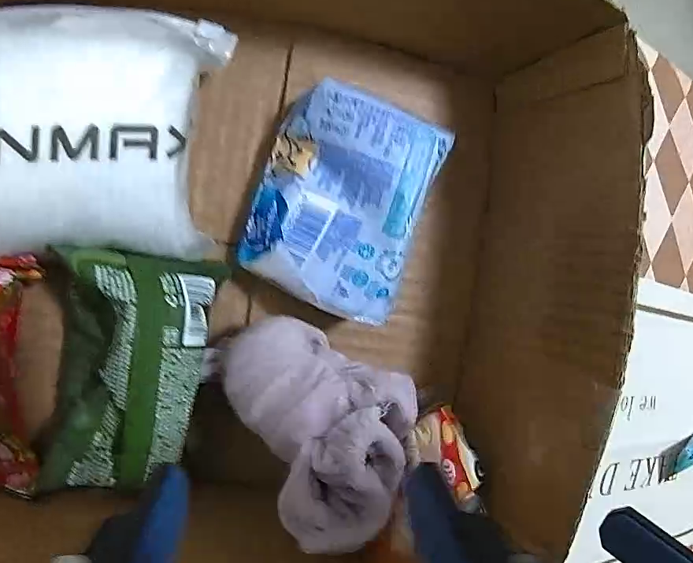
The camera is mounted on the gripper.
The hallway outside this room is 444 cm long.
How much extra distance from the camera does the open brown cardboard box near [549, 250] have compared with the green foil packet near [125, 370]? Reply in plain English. Measured from the camera, the open brown cardboard box near [549, 250] sits behind the green foil packet near [125, 370] by 5.1cm.
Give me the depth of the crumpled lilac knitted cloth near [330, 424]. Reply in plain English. Looking through the camera, the crumpled lilac knitted cloth near [330, 424] is about 15.3cm away.
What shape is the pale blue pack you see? It is roughly rectangular.
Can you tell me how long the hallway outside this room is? The hallway is 444 cm long.
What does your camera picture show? It shows the inside of a cardboard box with a few packets, a white bag and a rolled-up cloth, with my gripper at the bottom edge.
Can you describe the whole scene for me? I'm looking down into an open cardboard box holding several packaged items and a bundled lilac cloth. There is a white bag with dark lettering, a green packet, a pale blue pack and some red packaging. Beyond the box's right side I can see a diamond-patterned surface and a white area with printed words.
